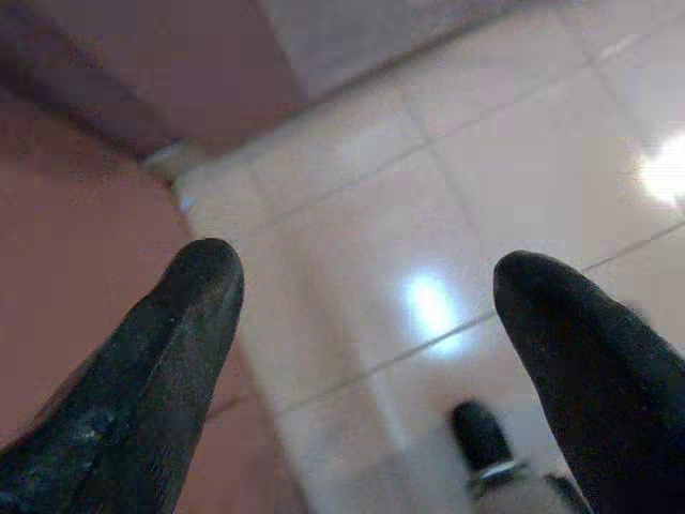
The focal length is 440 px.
Question: I'd like the distance from the camera to point (151, 101). [cm] A rough figure will do. Format: JSON
Answer: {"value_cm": 55}

Question: How do point (489, 200) and point (627, 403) compare, which is closer to the camera? Format: JSON
Answer: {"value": "point (627, 403)"}

Question: Guess how far point (604, 144) is from the lens. [cm] A rough figure will do. Format: JSON
Answer: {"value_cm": 66}

Question: Can you tell how far point (663, 157) is from the camera (cm)? A rough figure will do. Format: JSON
Answer: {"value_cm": 64}

Question: Need depth of point (447, 93) from the camera. [cm] A rough figure will do. Format: JSON
Answer: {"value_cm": 71}

Question: the camera and point (156, 481) less than 10 cm apart? Format: JSON
Answer: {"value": true}

